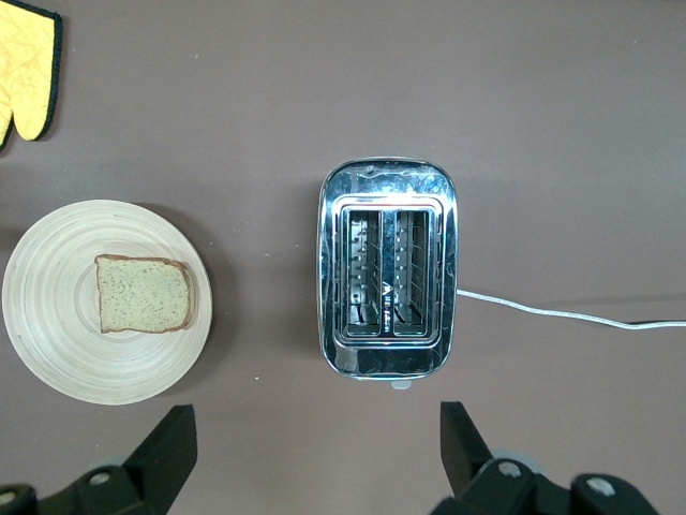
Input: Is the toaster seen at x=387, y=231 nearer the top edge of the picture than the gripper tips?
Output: Yes.
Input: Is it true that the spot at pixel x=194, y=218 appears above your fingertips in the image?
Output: Yes.
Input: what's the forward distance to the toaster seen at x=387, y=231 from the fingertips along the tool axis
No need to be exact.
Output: That'd be 30 cm.
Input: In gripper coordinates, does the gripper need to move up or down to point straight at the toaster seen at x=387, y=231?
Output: Go up.
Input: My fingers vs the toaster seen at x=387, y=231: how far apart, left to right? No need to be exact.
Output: My estimate is 6 cm right.
